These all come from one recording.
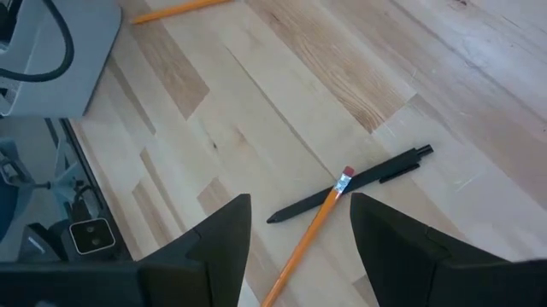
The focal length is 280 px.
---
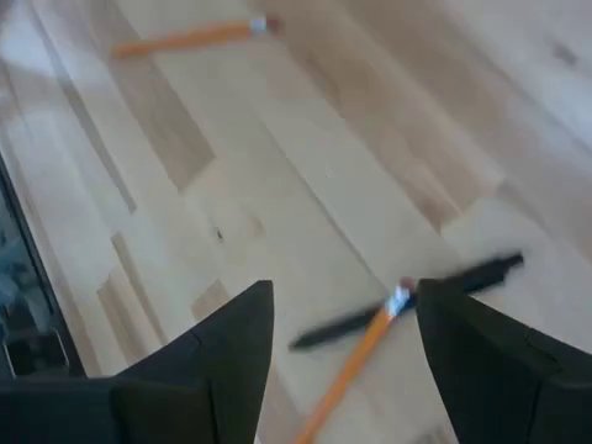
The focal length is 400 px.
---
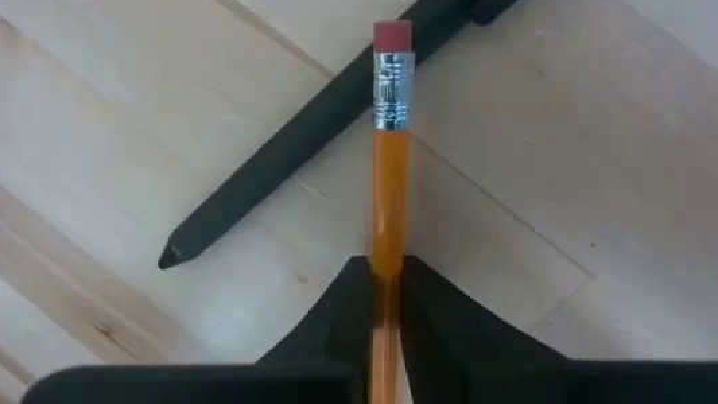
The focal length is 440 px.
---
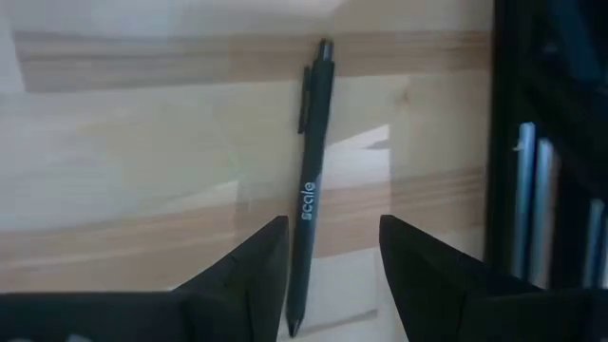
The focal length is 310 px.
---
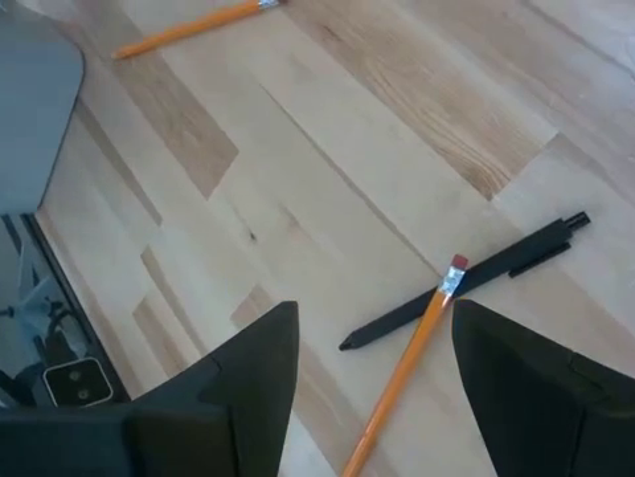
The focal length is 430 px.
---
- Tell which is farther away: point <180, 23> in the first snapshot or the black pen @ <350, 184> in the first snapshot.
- point <180, 23> in the first snapshot
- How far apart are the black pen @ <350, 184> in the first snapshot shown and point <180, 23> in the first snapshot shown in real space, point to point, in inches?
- 10.3 in
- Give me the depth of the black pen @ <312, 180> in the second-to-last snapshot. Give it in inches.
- 5.8 in
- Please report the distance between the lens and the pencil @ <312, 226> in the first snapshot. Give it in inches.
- 8.8 in
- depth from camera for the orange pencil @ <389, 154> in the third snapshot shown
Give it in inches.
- 3.5 in
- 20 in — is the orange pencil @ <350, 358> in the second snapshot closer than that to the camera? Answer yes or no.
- yes
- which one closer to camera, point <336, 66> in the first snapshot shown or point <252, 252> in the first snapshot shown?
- point <336, 66> in the first snapshot shown
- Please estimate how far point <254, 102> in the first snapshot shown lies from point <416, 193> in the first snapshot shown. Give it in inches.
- 6.2 in
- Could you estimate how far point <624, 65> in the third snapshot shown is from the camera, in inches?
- 3.3 in
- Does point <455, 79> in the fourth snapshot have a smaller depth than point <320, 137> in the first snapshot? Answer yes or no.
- yes
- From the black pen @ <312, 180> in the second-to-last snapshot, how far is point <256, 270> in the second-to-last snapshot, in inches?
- 3.2 in
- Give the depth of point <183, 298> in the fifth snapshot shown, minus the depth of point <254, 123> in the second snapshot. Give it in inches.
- 1.9 in
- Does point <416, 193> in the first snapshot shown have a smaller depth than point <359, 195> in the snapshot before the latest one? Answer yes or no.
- no
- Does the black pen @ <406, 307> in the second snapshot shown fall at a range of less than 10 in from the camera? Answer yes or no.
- yes
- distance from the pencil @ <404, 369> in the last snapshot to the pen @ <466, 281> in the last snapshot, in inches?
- 2.3 in
